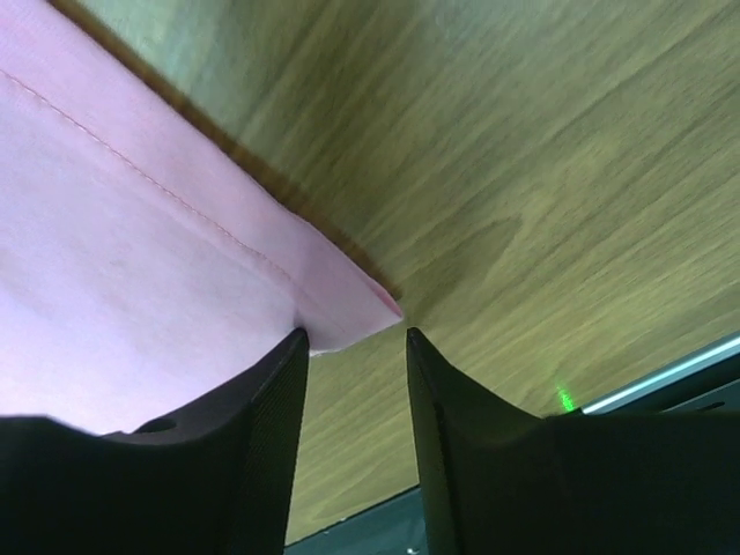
Q: Judging from the image, how far is the point at 221,302 from the point at 42,127? In cm, please.
A: 6.1 cm
Q: Tell me the distance from the viewpoint to the point at 42,127. In cm, please.
A: 9.3 cm
Q: How far does the point at 645,268 lie from the point of view of this shot? In cm, please.
A: 14.1 cm
Q: What's the camera depth reading for the point at 221,302? In cm, please.
A: 13.4 cm
Q: Compare the point at 555,335 with the point at 191,313: which one is closer to the camera?
A: the point at 191,313
Q: Give me the range from the camera to the point at 408,158. In cm, please.
A: 10.6 cm
Q: I need to know: is the point at 459,380 over 5 cm from the camera? Reply YES or NO.
A: YES
Q: Can you measure the point at 459,380 to the point at 555,335? In cm, please.
A: 7.9 cm
